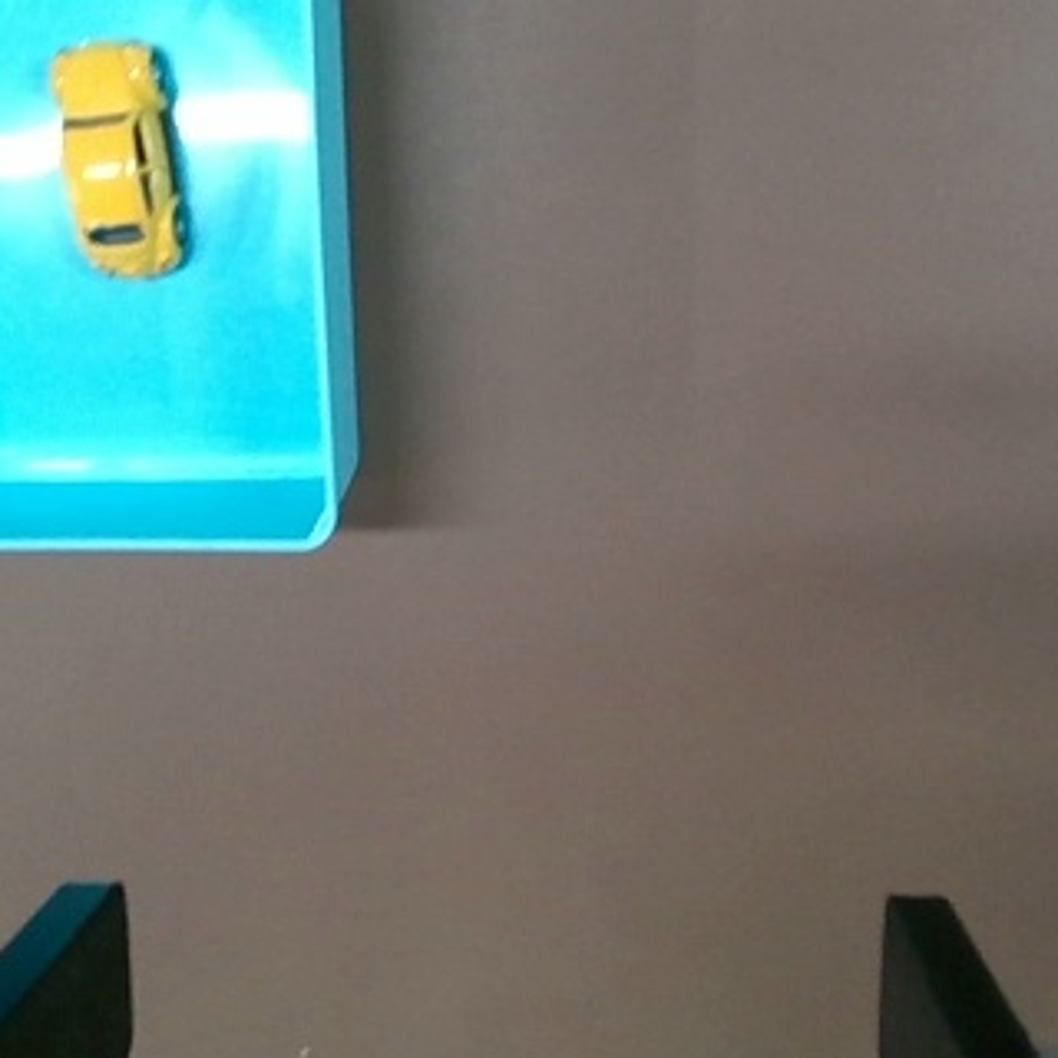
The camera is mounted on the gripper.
Any idea how wide the glossy yellow-orange car is in cm? Digits only. 4.7
How long is the glossy yellow-orange car in reality in cm? Digits only. 10.2
